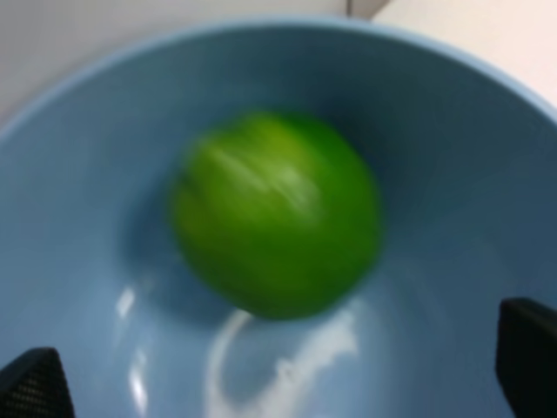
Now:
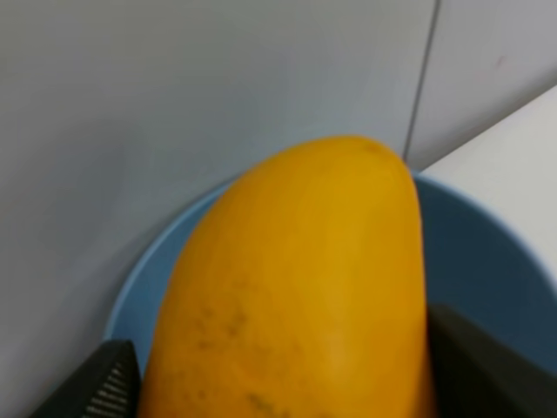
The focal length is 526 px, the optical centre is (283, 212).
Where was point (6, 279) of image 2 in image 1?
out of view
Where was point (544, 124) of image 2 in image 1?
out of view
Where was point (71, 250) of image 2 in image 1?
out of view
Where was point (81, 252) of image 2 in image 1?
out of view
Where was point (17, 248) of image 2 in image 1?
out of view
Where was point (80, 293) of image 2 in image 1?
out of view
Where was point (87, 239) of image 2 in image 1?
out of view
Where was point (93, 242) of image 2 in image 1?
out of view
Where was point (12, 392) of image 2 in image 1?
out of view
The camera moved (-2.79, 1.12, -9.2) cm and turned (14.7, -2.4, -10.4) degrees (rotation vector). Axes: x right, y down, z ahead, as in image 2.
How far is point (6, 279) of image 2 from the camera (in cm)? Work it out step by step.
Same point in image 1: out of view, so can't triangulate
Depth ≈ 24.9 cm
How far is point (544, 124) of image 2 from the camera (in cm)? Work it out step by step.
Same point in image 1: out of view, so can't triangulate
Depth ≈ 43.4 cm
